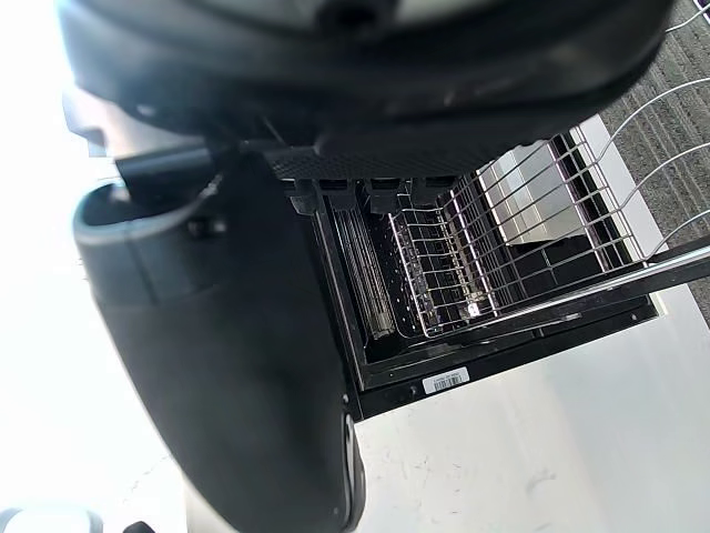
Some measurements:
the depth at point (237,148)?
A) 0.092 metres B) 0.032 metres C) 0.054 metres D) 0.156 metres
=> C)
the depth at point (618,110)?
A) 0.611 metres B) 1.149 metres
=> A)
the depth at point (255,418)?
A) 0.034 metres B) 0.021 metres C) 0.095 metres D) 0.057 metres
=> D)
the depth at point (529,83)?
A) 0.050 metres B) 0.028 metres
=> A)
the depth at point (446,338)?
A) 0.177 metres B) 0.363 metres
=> B)
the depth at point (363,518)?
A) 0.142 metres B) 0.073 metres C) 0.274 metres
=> C)
